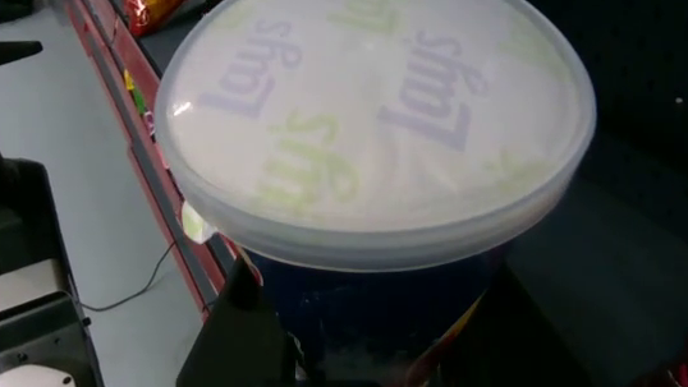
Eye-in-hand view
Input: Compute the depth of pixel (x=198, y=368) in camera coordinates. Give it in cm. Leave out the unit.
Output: 7.3
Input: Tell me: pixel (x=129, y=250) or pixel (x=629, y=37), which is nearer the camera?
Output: pixel (x=629, y=37)
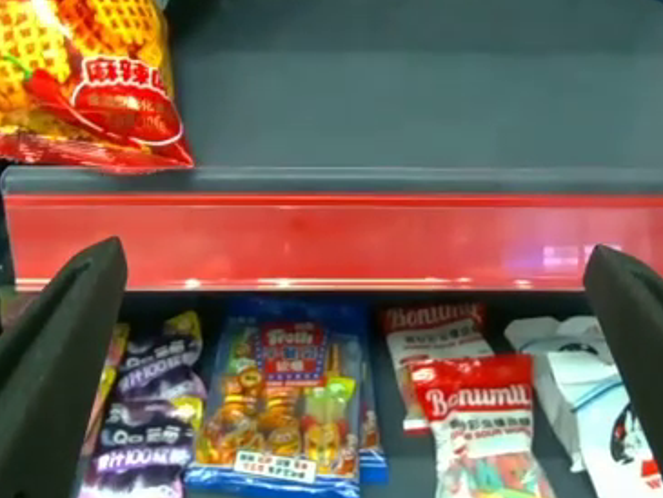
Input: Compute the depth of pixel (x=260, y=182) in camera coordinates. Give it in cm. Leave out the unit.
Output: 23.8
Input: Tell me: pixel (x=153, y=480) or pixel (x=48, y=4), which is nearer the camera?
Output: pixel (x=48, y=4)
